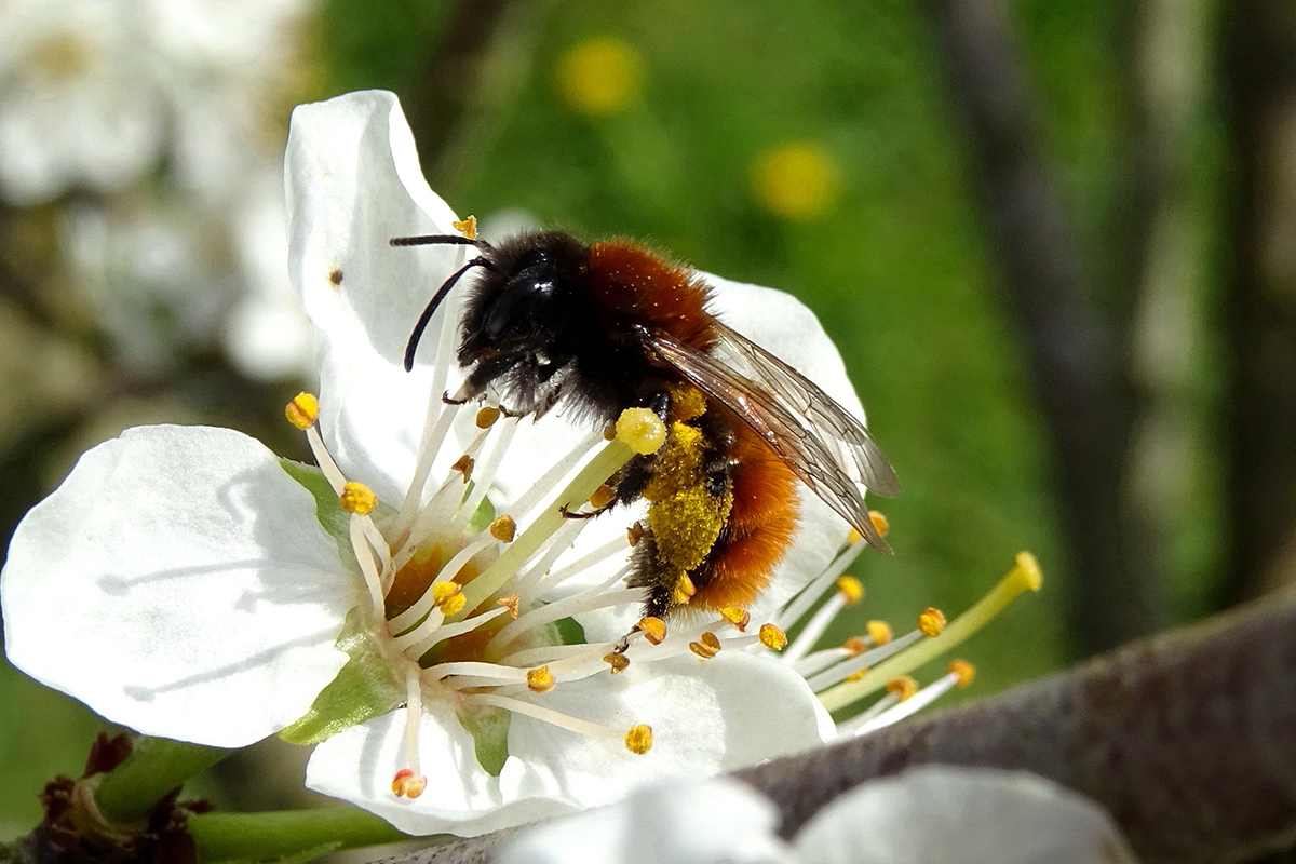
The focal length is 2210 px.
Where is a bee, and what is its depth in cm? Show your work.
Location: (682, 378)
Opposite edges: (429, 234), (888, 550)
Span in the image = √((888 − 429)² + (550 − 234)²) = 557 px
Actual span ≈ 1.3 cm
Distance = focal length × actual span / span in the image = 2210 × 1.3 / 557 = 5.2 cm
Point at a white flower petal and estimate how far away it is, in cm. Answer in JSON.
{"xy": [364, 278], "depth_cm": 5.1}
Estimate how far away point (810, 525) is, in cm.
5.4
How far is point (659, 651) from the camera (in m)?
0.050
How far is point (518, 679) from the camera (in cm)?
5.0
